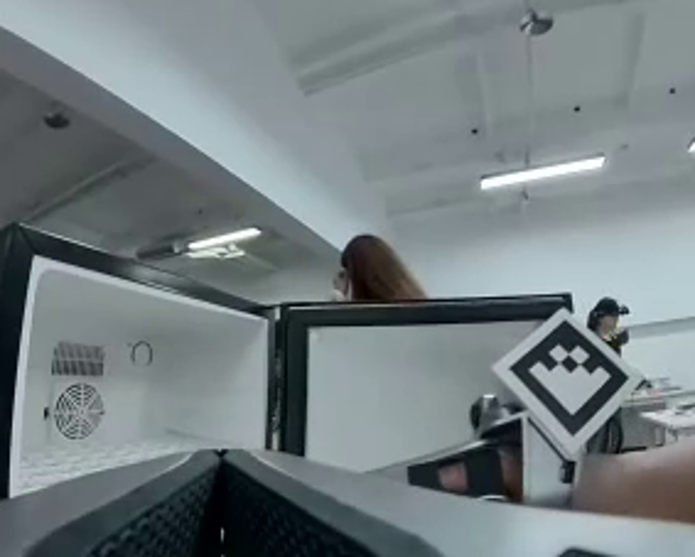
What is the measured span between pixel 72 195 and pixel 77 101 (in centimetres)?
273.6

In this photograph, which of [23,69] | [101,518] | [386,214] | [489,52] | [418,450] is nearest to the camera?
[101,518]

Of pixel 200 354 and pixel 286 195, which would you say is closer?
pixel 200 354

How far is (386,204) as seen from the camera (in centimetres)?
490.0

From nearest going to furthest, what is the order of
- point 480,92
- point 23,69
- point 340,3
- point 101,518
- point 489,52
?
point 101,518 < point 23,69 < point 340,3 < point 489,52 < point 480,92

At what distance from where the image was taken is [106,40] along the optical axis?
1.14 meters

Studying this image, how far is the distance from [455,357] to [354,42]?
293.6cm

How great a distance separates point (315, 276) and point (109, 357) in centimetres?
471.2

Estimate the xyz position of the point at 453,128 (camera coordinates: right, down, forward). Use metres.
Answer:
(1.123, -1.491, 3.773)

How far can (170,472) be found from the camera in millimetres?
84

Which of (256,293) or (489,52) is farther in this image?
(256,293)

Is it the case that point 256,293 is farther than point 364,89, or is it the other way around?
point 256,293

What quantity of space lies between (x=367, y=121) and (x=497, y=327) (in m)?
3.38

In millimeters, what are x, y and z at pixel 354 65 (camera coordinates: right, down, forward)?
(138, -1686, 2792)

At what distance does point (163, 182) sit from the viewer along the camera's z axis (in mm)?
3340

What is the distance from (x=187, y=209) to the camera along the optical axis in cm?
396.7

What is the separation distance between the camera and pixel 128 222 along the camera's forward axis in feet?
13.03

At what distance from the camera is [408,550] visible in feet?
0.20

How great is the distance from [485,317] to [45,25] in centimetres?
157.1

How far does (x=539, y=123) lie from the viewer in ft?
12.31

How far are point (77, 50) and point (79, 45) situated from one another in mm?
31

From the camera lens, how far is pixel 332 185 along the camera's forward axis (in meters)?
3.41

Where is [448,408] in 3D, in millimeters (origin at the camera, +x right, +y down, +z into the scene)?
(142, 174, 512)
